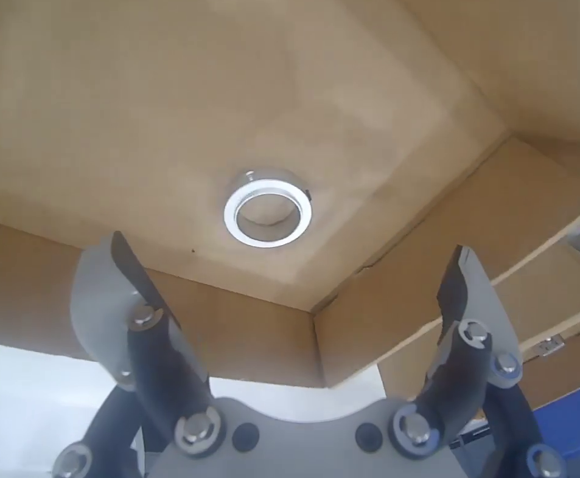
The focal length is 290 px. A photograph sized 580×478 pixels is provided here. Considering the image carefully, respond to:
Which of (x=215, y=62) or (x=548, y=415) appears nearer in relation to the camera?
(x=215, y=62)

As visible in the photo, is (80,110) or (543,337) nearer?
(80,110)

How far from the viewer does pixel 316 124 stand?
5.85 inches

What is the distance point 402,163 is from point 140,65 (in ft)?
0.464

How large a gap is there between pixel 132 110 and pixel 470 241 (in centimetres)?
18.9

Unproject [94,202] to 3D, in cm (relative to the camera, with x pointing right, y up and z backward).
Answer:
(-10.8, 2.0, -16.4)

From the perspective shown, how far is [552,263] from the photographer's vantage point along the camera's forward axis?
217 millimetres

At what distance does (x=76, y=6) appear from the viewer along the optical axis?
107mm

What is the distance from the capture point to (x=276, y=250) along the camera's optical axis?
205 mm

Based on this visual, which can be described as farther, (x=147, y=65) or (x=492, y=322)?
(x=147, y=65)

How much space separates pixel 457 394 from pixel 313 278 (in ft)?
0.537

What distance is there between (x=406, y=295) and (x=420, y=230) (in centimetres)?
4.6

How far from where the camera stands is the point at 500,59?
0.367ft

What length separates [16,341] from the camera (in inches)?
5.51

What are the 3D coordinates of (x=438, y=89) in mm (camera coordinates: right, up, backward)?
(76, 77, -141)

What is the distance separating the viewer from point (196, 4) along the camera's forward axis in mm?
111

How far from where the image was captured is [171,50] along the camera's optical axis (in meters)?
0.121
